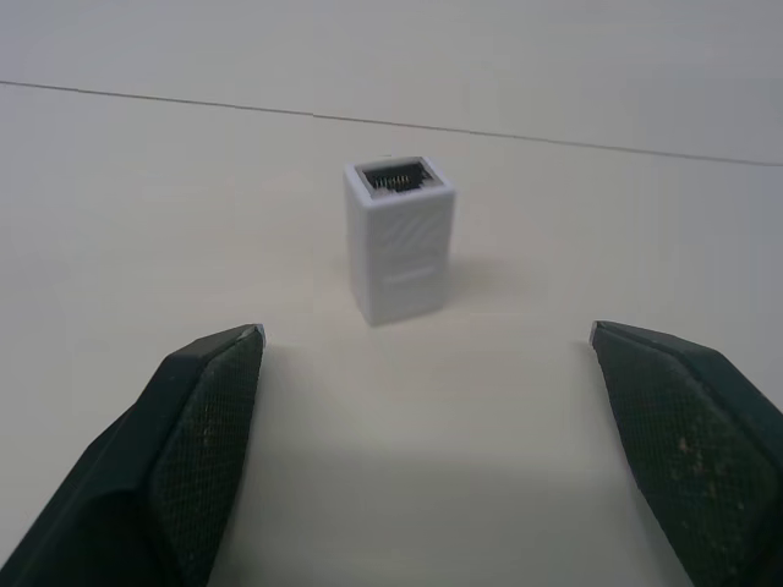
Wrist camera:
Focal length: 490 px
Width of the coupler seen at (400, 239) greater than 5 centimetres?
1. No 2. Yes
1.
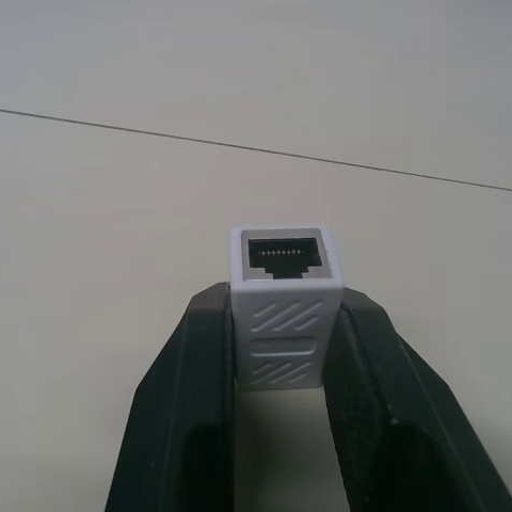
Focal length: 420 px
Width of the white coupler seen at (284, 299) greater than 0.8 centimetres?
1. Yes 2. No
1.
